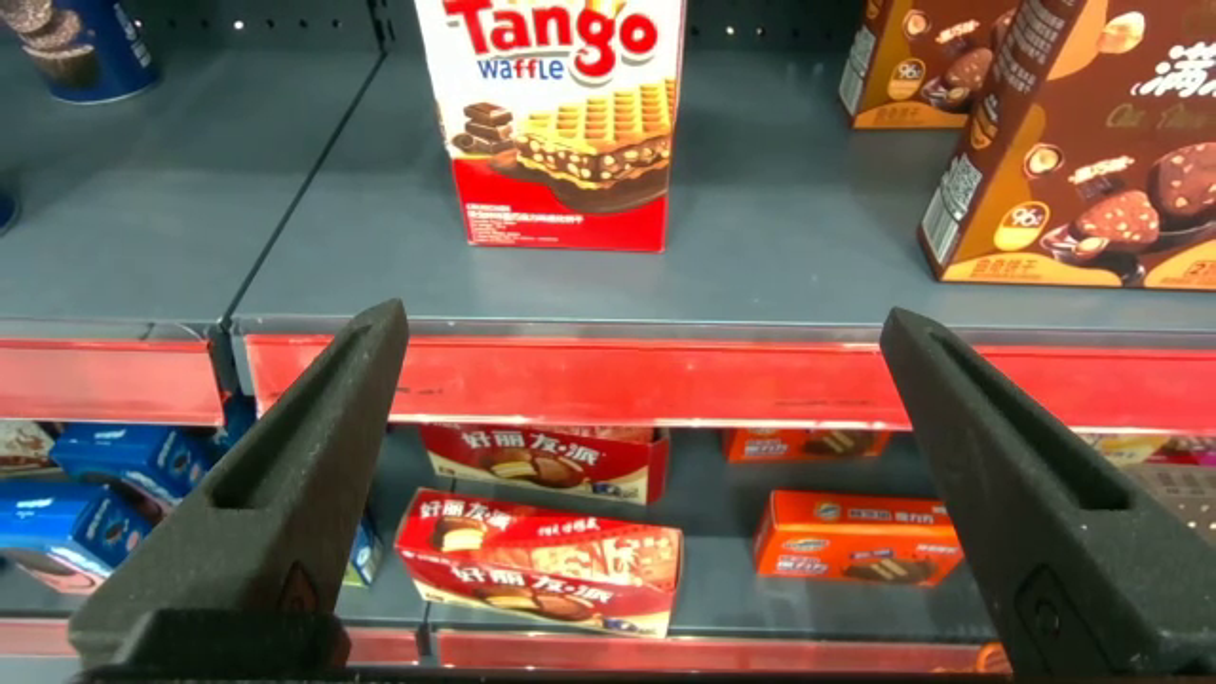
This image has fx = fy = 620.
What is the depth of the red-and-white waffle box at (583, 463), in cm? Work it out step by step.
True span ~ 26.6 cm
Edge pixels: (431, 460), (665, 466)
Span in the image = sqrt((665 - 431)**2 + (466 - 460)**2) = 234 px
Distance = focal length * true span / span in the image = 620 * 26.6 / 234 = 70.5 cm
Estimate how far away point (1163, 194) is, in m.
0.264
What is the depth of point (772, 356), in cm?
29.7
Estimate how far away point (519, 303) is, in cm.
30.4
